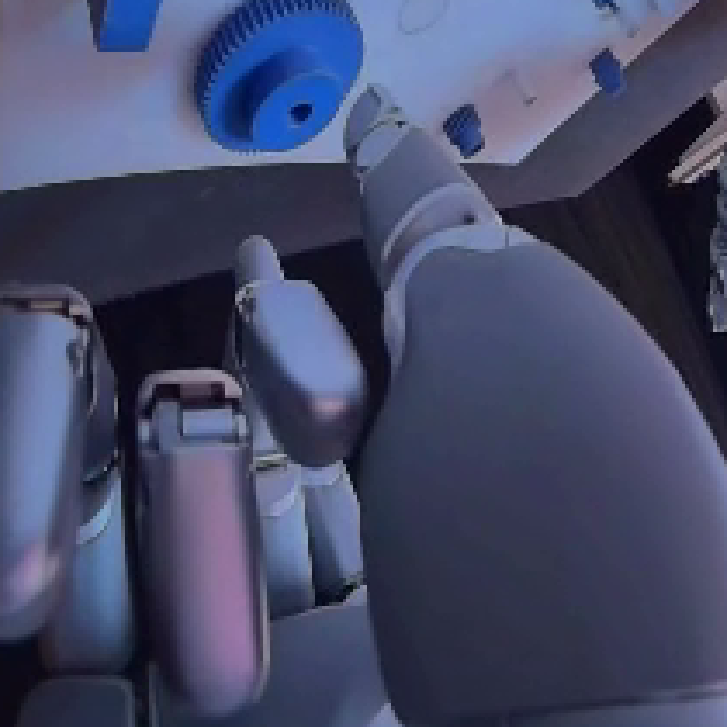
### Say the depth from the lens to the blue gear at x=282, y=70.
12.8 cm.

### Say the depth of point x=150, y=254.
23.0 cm.

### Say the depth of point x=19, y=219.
14.7 cm.

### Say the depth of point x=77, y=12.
9.2 cm.

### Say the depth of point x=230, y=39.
11.9 cm.

